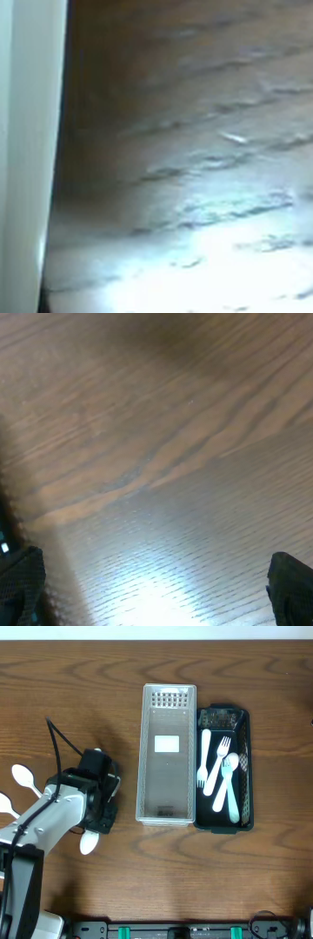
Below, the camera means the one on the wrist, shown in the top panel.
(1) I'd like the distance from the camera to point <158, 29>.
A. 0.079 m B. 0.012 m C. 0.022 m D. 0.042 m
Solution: A.
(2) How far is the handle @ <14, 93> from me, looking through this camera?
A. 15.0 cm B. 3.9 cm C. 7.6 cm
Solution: C.
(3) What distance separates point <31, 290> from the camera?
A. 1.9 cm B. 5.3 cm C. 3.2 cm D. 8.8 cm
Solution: D.
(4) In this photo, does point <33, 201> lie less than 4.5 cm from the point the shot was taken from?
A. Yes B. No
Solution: B.
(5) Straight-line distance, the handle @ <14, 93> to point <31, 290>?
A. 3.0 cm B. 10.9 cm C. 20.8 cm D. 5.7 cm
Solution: A.
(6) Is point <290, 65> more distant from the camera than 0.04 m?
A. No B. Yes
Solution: B.
